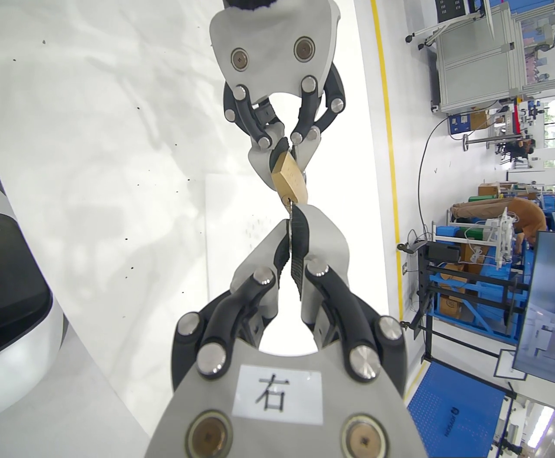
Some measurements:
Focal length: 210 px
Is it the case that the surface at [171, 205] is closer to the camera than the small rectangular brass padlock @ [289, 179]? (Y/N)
N
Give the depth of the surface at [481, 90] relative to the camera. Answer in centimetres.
Approx. 220.7 cm
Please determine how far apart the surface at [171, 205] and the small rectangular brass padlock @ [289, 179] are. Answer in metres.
Approx. 0.179 m
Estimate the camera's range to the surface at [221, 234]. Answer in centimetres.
Approx. 29.2 cm
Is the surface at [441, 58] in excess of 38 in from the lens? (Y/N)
Y
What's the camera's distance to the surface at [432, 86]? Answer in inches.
Approx. 99.6 in
